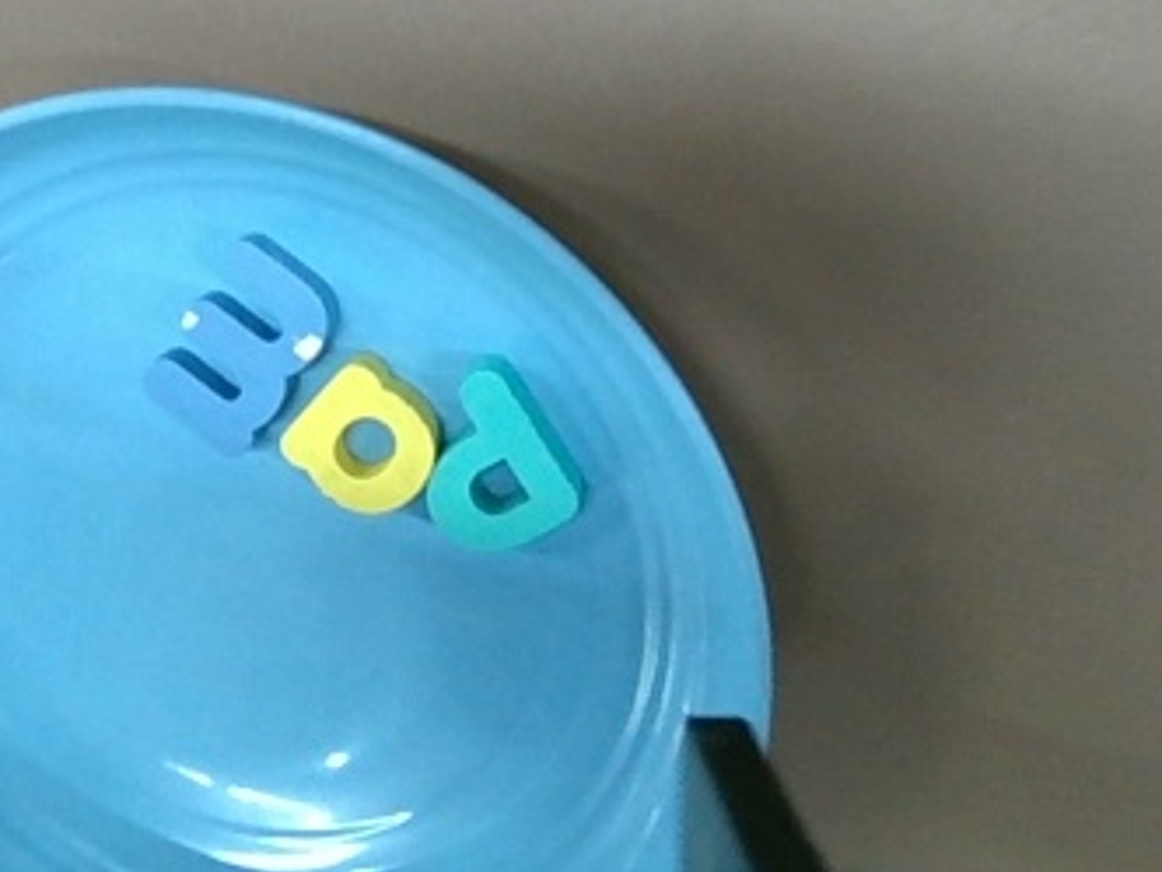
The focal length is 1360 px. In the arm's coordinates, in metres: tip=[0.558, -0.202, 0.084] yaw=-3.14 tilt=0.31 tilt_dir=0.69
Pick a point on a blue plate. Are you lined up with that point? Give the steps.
Blue plate: at (316, 779)
Spot straight below the gripper: (449, 477)
Gap right in the picture: about -0.028 m
Gap up in the picture: about -0.070 m
Picture right, in the arm's axes = (cos(yaw), sin(yaw)) = (cos(-3.14), sin(-3.14)) = (-1.000, -0.002)
Picture up, in the arm's axes = (-sin(yaw), cos(yaw)) = (0.002, -1.000)
Move = gap right * picture right + gap up * picture up = -0.028 * (-1.000, -0.002) + (-0.070) * (0.002, -1.000) = (0.028, 0.070) m
New position = tip + move = (0.558, -0.202) + (0.028, 0.070) = (0.586, -0.132) m
Length of the move = sqrt(0.028^2 + 0.070^2) = 0.075 m
Lined up (within 0.02 m)? 0.075 >= 0.02, so no
